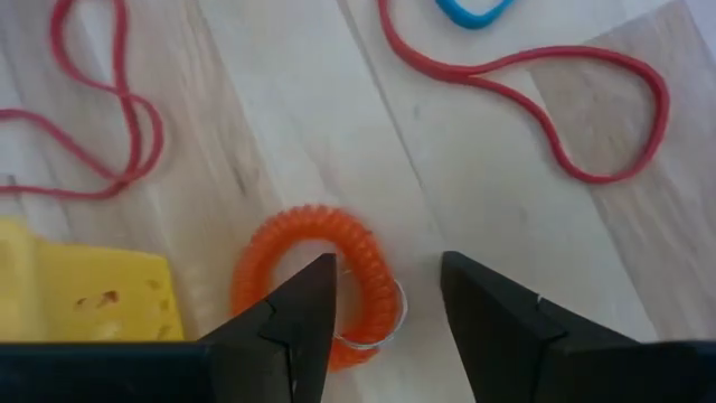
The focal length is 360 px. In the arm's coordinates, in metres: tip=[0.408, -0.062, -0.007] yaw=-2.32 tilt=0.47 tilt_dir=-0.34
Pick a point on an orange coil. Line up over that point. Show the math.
Orange coil: pixel (307, 223)
Spot straight below the gripper: (394, 267)
Offset right in the picture ≈ -0.026 m
Offset up in the picture ≈ 0.014 m
Picture right, in the arm's axes = (cos(yaw), sin(yaw)) = (cos(-2.32), sin(-2.32)) = (-0.681, -0.732)
Picture up, in the arm's axes = (-sin(yaw), cos(yaw)) = (0.732, -0.681)
Move = offset right × picture right + offset up × picture up = -0.026 × (-0.681, -0.732) + 0.014 × (0.732, -0.681) = (0.028, 0.009) m
Goal = tip + move = (0.408, -0.062) + (0.028, 0.009) = (0.436, -0.053) m
Distance to move = √(0.028² + 0.009²) = 0.029 m
Lined up to begin with (within 0.02 m)? 0.029 ≥ 0.02, so no
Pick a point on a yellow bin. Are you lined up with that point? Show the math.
Yellow bin: pixel (83, 292)
Spot straight below the gripper: (394, 267)
Offset right in the picture ≈ -0.064 m
Offset up in the picture ≈ -0.002 m
Picture right, in the arm's axes = (cos(yaw), sin(yaw)) = (cos(-2.32), sin(-2.32)) = (-0.681, -0.732)
Picture up, in the arm's axes = (-sin(yaw), cos(yaw)) = (0.732, -0.681)
Move = offset right × picture right + offset up × picture up = -0.064 × (-0.681, -0.732) + (-0.002) × (0.732, -0.681) = (0.042, 0.048) m
Goal = tip + move = (0.408, -0.062) + (0.042, 0.048) = (0.450, -0.014) m
Distance to move = √(0.042² + 0.048²) = 0.064 m
Lined up (within 0.02 m)? 0.064 ≥ 0.02, so no
